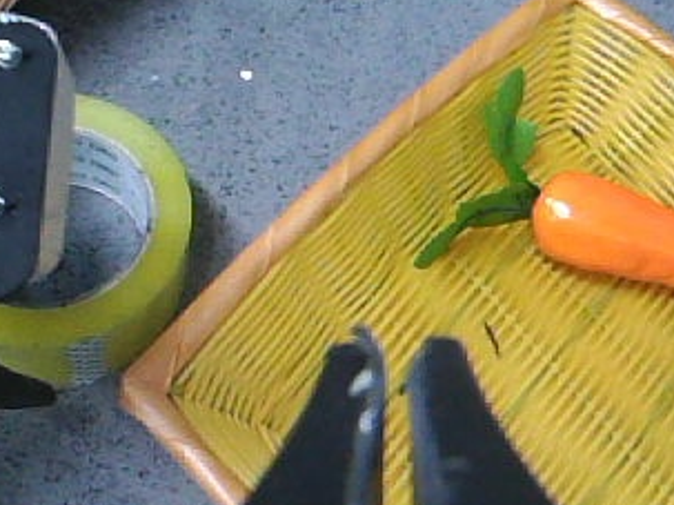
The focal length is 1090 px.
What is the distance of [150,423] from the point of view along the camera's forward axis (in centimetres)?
38.2

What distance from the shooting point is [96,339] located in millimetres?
414

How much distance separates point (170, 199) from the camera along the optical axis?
441 millimetres

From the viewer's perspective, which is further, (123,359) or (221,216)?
(221,216)

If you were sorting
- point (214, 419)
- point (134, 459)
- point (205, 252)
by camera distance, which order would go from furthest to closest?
point (205, 252), point (134, 459), point (214, 419)

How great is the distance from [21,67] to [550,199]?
0.250 meters

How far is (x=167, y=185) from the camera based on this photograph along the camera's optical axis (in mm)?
443

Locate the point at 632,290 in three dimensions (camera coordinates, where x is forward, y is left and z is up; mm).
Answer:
(491, -133, -17)

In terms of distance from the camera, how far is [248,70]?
524 millimetres

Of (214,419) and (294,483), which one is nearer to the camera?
(294,483)

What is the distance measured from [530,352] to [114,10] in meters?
0.256

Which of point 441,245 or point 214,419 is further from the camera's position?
point 441,245

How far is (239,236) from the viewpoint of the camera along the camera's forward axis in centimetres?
48.6

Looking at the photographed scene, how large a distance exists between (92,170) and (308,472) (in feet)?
1.336

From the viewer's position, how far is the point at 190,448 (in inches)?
14.89

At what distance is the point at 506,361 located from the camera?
18.48 inches

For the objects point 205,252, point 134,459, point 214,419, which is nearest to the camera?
point 214,419

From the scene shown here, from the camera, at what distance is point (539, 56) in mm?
491

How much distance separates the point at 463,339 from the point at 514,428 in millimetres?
42

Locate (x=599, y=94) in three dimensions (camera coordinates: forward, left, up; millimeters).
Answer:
(506, -124, 74)

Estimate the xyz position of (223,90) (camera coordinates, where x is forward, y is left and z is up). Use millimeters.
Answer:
(517, 54, 77)

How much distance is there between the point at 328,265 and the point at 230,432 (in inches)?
2.99

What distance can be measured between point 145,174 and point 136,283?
0.047 metres
